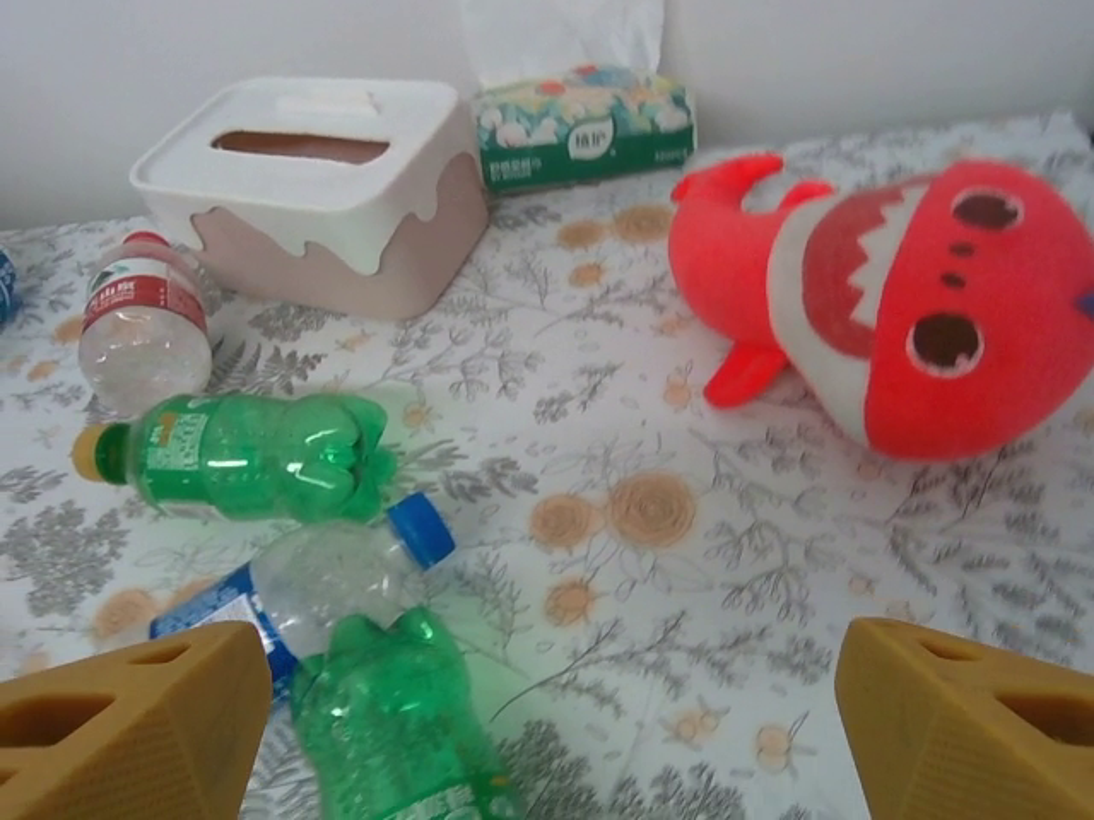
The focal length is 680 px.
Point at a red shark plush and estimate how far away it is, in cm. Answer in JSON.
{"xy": [929, 299], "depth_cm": 24.1}
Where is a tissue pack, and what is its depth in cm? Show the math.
Pixel: (590, 123)
Edge pixels: (479, 140), (693, 106)
Size in the image = √((693 − 479)² + (140 − 106)²) = 217 px
True size ≈ 13.7 cm
Distance = focal length × true size / size in the image = 680 × 13.7 / 217 = 42.9 cm
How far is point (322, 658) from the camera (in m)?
0.240
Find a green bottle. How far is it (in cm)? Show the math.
Pixel: (397, 743)
Edge pixels: (309, 757), (471, 706)
Size in the image = √((471 − 309)² + (757 − 706)²) = 170 px
True size ≈ 5.5 cm
Distance = focal length × true size / size in the image = 680 × 5.5 / 170 = 22.0 cm
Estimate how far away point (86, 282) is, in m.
0.504
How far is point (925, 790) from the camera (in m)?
0.074
